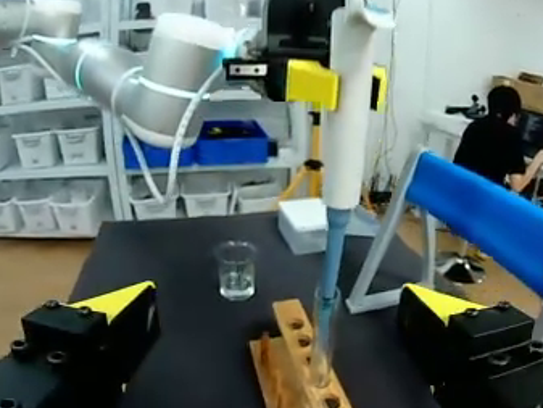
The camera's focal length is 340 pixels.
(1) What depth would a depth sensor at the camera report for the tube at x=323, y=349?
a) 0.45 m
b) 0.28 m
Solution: b)
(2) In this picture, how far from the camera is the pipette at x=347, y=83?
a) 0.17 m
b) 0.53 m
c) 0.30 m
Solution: a)
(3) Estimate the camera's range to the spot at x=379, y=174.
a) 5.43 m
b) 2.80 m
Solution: b)
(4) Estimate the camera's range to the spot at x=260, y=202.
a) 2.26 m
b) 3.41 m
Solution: a)
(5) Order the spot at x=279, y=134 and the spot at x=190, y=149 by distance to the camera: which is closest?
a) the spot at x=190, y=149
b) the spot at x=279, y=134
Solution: a)
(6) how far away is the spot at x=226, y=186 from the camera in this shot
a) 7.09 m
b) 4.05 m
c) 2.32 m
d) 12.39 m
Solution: c)
